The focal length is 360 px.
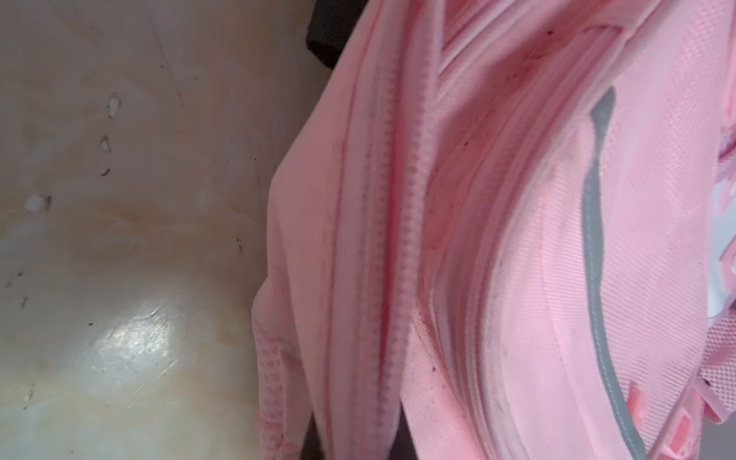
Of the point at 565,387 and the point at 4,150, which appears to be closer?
the point at 4,150

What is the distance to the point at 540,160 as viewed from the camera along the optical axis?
0.077 m

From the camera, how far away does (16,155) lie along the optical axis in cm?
8.8

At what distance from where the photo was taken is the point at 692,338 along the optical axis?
0.582 feet

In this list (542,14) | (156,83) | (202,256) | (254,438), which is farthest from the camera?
(254,438)

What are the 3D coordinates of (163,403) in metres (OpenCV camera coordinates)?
(-0.072, 0.056, 0.128)

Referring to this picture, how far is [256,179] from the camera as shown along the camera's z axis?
12.8cm

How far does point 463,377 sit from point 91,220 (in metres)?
0.111

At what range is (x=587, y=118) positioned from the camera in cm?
7.9

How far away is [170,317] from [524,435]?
4.49 inches

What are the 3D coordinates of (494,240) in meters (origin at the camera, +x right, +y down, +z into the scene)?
(0.027, 0.002, 0.080)

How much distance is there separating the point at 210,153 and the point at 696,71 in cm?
15.1

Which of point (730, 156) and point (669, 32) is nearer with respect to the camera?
point (669, 32)

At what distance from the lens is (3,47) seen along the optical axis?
3.16 inches

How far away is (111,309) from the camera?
110 mm

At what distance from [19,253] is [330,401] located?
0.094 m

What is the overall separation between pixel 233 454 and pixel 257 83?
0.444 feet

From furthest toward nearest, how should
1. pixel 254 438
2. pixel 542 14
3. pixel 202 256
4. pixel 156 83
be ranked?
pixel 254 438 > pixel 202 256 > pixel 156 83 > pixel 542 14

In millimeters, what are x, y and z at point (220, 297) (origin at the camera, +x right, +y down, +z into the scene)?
(-54, 22, 131)

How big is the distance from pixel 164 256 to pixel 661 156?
162 mm

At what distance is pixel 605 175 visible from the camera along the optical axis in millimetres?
95

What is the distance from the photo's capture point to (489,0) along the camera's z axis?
0.073 m

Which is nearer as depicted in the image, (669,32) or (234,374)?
(669,32)
